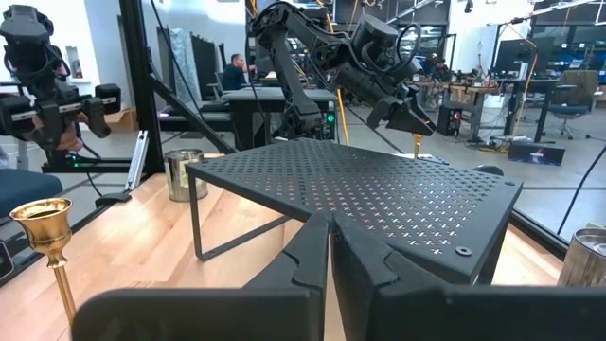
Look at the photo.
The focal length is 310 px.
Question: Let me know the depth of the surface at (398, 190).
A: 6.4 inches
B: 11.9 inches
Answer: B

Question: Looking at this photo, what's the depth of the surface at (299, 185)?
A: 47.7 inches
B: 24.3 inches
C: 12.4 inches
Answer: C

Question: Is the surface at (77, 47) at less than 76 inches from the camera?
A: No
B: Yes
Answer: A

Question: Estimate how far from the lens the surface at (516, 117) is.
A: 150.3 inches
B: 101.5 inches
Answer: A

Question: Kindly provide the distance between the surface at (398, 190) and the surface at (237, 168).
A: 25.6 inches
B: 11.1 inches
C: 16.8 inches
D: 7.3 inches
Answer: D

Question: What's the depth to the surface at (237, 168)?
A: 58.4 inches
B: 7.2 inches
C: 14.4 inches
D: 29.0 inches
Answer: C

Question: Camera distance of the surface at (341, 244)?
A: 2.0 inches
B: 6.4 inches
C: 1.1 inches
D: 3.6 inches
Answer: D

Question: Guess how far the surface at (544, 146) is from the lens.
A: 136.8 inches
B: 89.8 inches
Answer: A

